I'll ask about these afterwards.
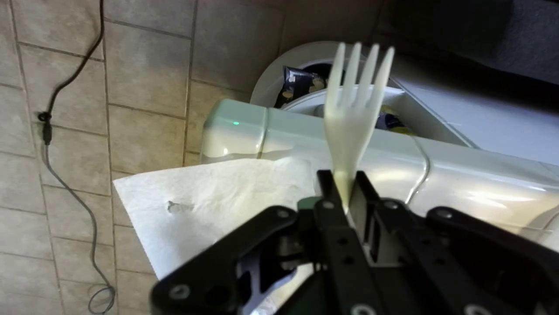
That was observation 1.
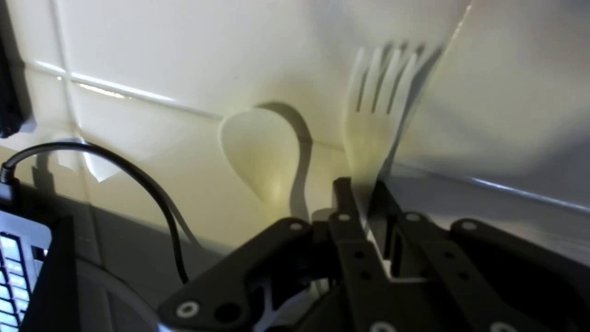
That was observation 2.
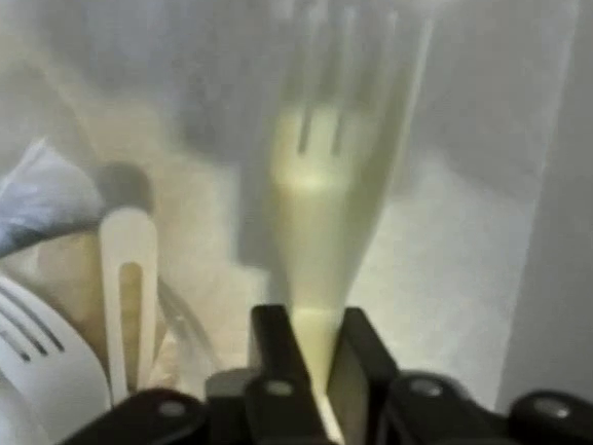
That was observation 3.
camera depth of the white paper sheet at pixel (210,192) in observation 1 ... 0.302 m
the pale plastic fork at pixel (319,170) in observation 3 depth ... 0.168 m
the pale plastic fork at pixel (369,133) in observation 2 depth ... 0.151 m
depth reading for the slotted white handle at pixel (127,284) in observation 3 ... 0.175 m
